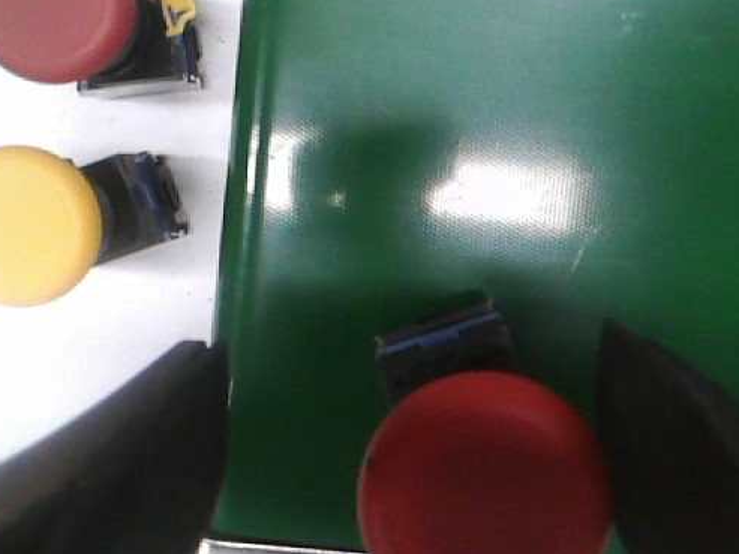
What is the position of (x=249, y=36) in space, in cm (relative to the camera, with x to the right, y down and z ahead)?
(-3.0, -5.9, 17.9)

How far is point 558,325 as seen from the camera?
184mm

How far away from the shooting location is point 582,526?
0.111 metres

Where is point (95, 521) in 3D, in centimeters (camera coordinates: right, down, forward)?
(-2.8, 2.5, 8.1)

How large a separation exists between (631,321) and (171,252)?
152mm

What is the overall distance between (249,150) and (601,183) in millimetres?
88

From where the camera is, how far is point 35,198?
17.8 centimetres

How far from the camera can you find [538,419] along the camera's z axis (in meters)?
0.112

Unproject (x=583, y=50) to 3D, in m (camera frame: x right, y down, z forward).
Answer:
(0.052, -0.055, 0.173)

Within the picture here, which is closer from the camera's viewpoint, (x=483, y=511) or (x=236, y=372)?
(x=483, y=511)

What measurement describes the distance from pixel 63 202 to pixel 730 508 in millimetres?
153

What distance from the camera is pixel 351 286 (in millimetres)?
185

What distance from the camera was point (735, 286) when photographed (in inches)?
7.12

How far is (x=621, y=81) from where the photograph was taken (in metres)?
0.174

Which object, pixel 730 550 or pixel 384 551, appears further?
pixel 384 551

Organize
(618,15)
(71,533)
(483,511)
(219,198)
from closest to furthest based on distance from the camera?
(71,533), (483,511), (618,15), (219,198)

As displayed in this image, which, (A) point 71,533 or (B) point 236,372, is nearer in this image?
(A) point 71,533

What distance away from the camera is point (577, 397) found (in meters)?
0.186

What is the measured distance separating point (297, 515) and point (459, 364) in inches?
2.62

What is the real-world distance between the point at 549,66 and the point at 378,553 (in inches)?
4.65

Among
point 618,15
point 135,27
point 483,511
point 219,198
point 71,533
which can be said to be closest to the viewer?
point 71,533

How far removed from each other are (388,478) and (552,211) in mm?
91

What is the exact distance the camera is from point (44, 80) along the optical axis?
6.96 inches
